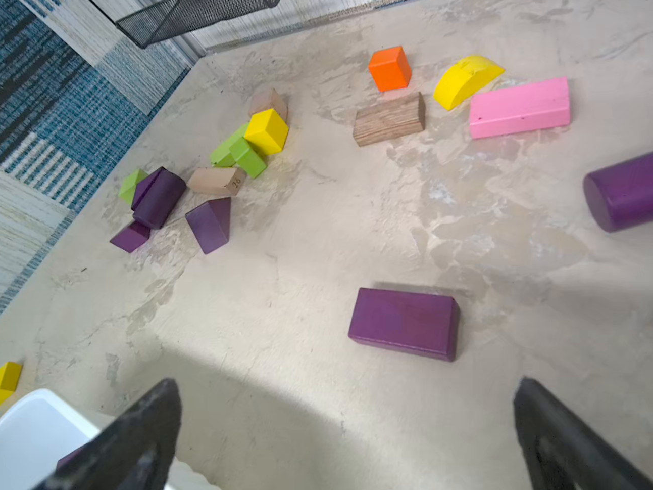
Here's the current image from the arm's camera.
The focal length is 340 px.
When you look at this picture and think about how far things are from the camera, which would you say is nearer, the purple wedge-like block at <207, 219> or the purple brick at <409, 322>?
I'd say the purple brick.
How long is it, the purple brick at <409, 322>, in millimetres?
60mm.
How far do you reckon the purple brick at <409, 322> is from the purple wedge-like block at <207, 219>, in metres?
That's roughly 0.219m.
